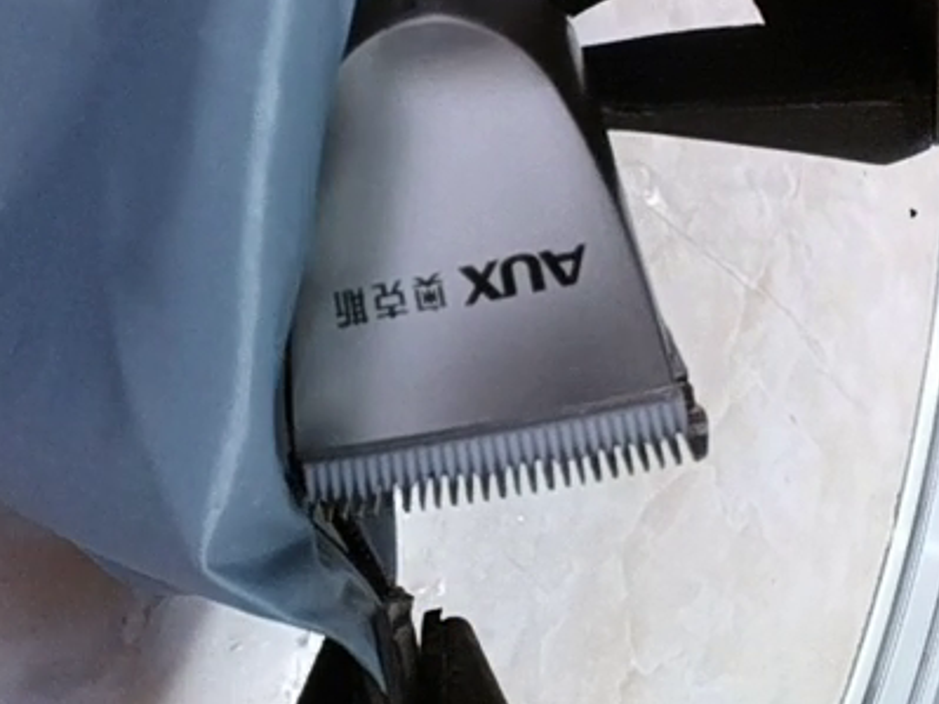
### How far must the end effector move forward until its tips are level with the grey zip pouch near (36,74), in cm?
Estimated 2.8 cm.

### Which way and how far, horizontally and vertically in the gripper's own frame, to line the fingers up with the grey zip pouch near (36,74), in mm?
The alignment correction needed for the grey zip pouch near (36,74) in the tool frame is 43 mm left and 64 mm up.

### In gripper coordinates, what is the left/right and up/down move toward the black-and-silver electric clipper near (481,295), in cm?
Move the gripper 0.8 cm right and 4.6 cm up.

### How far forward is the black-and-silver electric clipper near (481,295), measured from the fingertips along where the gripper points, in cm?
Around 0.9 cm to go.

